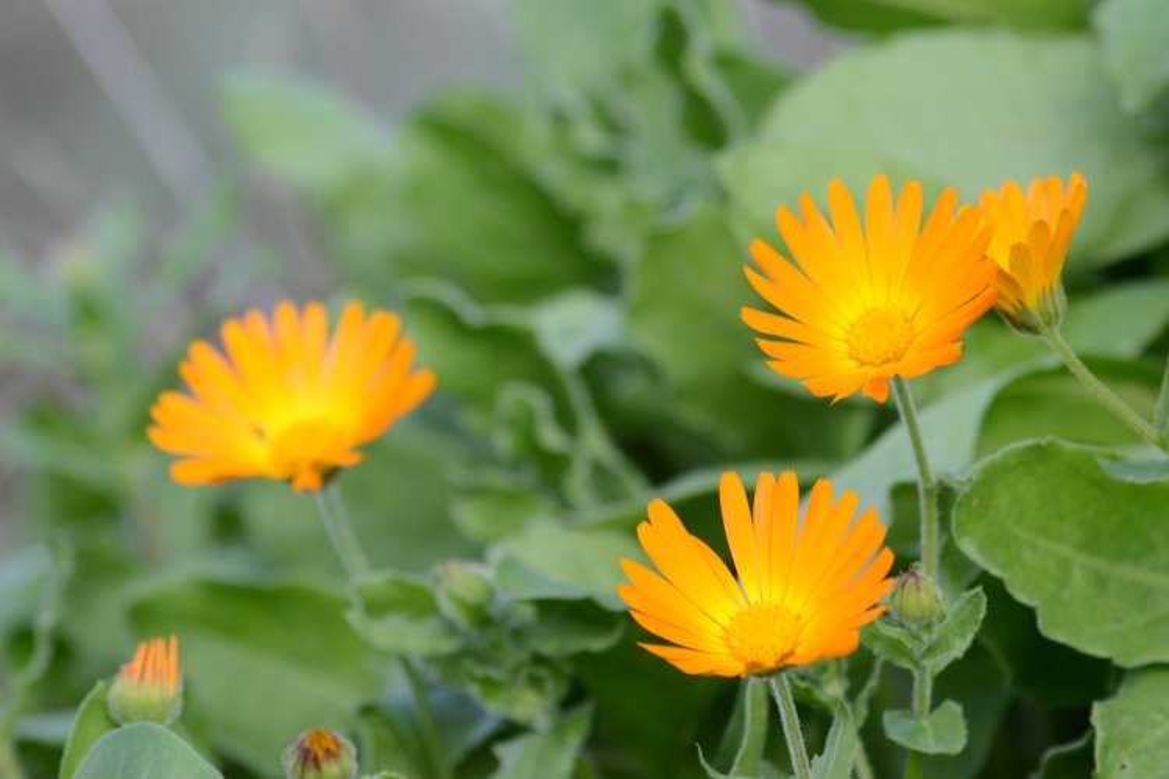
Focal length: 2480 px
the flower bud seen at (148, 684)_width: 0.012 metres.
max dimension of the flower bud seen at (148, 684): 0.017 metres.
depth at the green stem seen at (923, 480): 0.404 metres.
